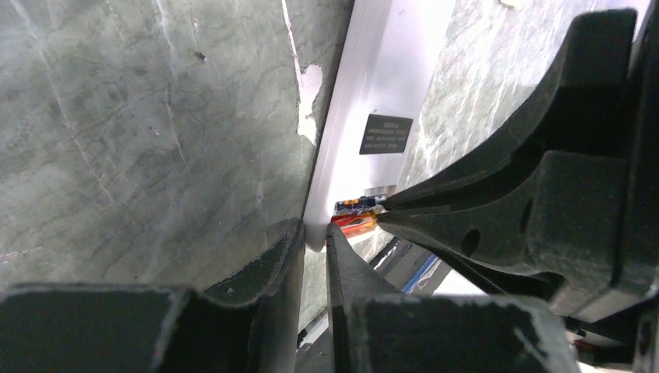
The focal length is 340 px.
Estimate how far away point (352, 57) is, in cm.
12.7
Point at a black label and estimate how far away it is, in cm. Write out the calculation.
Pixel: (388, 128)
Endpoints: (384, 153), (388, 116)
Apparent span = √((388 - 384)² + (153 - 116)²) = 37 px
Physical span ≈ 1.7 cm
Distance = focal length · physical span / apparent span = 340 · 1.7 / 37 = 15.6 cm
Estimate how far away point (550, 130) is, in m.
0.08
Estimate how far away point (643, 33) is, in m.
0.07
